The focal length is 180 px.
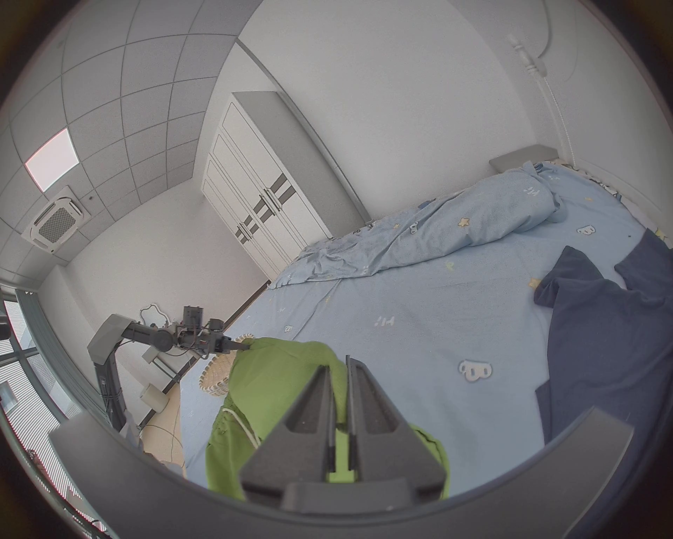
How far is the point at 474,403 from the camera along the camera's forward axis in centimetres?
17.2

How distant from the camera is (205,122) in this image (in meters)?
1.879

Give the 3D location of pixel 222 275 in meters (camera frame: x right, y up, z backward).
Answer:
(-2.020, -0.096, -2.934)

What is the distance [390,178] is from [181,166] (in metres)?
3.572

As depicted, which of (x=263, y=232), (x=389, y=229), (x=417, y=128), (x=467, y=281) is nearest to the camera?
(x=467, y=281)

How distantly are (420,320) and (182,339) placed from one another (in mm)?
589

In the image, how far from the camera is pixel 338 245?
3.362 feet

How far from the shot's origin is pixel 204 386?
1.587ft

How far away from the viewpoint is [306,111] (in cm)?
132.4

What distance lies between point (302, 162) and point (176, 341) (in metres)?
1.477

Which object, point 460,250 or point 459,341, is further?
point 460,250

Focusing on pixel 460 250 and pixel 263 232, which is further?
pixel 263 232

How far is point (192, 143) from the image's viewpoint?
6.971 feet

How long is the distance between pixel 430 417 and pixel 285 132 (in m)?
1.834

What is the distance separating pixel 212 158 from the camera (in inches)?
60.46

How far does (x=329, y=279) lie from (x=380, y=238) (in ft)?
0.958

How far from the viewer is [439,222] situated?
20.50 inches

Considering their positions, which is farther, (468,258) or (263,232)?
(263,232)

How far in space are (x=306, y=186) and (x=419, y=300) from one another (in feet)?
4.145

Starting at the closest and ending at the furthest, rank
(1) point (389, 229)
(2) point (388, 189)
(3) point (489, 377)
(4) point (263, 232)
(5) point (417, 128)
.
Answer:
(3) point (489, 377), (1) point (389, 229), (5) point (417, 128), (2) point (388, 189), (4) point (263, 232)

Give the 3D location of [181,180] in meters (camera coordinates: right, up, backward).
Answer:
(-3.051, 1.775, -2.694)

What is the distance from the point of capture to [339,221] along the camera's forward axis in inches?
60.14

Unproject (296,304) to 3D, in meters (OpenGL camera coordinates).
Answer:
(-0.181, -0.157, -0.819)
